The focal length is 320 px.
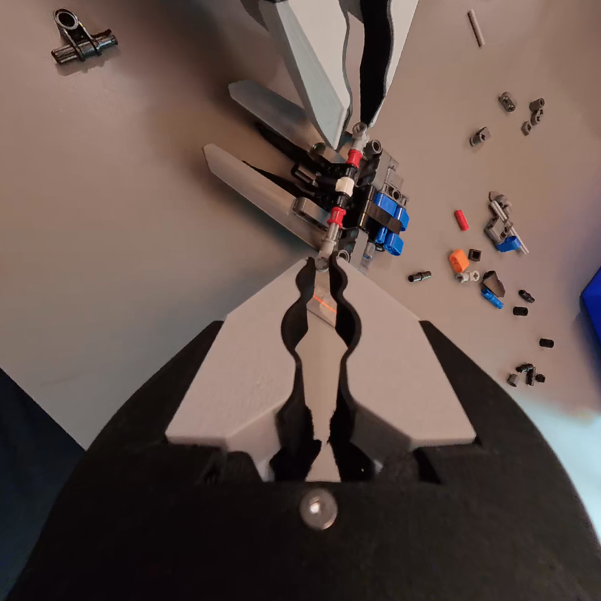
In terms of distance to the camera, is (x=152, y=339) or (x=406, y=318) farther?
(x=152, y=339)

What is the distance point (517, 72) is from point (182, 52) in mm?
251

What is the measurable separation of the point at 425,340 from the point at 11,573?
10.85 inches

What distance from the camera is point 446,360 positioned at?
8.0 centimetres

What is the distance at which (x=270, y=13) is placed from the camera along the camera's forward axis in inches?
3.85

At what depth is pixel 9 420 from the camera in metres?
0.158

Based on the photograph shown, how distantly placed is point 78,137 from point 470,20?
0.855ft

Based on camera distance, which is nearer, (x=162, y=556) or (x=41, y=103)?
(x=162, y=556)

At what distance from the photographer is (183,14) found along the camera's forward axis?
142 mm

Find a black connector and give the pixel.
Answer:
(80, 38)

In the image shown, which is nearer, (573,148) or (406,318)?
(406,318)

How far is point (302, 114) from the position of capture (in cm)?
15.5

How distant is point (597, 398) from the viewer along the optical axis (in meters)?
0.304

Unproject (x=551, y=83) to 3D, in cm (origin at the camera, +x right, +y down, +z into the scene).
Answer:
(21.6, -18.7, 24.9)

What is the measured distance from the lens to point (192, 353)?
0.085m

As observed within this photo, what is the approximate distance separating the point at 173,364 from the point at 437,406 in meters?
0.064

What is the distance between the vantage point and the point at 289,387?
0.245ft

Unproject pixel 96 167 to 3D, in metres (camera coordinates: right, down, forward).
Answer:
(-0.083, -0.055, 0.135)
